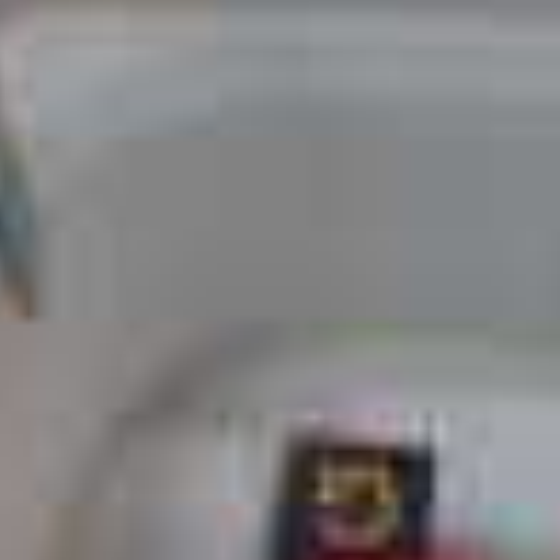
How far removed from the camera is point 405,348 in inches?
13.91

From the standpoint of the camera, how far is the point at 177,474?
1.054ft

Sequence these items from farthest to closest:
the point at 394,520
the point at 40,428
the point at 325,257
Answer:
the point at 325,257 → the point at 40,428 → the point at 394,520

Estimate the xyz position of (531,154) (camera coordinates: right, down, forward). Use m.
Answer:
(0.066, -0.033, 0.310)

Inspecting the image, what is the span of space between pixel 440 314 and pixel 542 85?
0.265 feet

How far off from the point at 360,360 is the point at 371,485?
0.081 m

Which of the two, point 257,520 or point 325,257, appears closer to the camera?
point 257,520

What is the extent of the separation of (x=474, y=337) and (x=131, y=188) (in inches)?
4.50

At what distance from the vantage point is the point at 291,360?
1.149 ft

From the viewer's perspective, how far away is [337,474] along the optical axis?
27.4cm

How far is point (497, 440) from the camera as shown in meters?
0.328

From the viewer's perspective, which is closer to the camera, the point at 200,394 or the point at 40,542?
the point at 40,542

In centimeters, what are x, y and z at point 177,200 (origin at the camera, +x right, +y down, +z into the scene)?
(-2.7, -2.1, 31.5)

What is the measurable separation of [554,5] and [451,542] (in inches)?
7.14

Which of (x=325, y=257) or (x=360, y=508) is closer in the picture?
(x=360, y=508)

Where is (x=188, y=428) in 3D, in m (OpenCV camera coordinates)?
(-0.025, 0.041, 0.332)

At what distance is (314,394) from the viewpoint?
0.341 m

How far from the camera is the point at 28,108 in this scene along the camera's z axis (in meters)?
0.286

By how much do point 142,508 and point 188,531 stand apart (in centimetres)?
1.4

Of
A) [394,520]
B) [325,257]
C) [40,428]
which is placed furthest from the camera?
[325,257]

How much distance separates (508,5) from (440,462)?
156 millimetres

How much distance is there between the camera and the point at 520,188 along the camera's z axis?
31.8 centimetres

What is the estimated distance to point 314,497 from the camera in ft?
0.887
